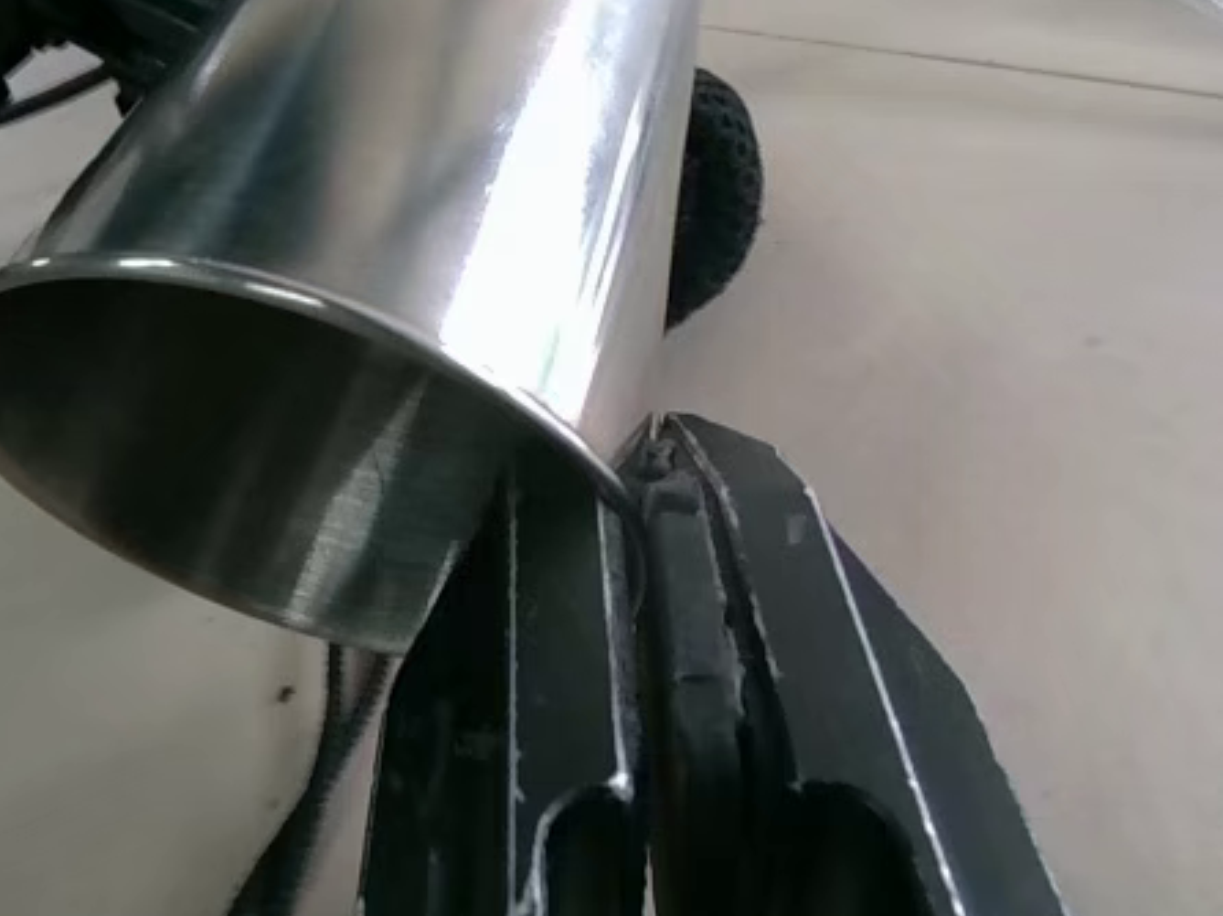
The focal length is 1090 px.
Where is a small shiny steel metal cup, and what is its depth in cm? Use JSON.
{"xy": [355, 267], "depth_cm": 7.1}
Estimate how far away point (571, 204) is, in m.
0.083
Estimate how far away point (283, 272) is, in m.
0.069
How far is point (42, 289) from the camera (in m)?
0.086
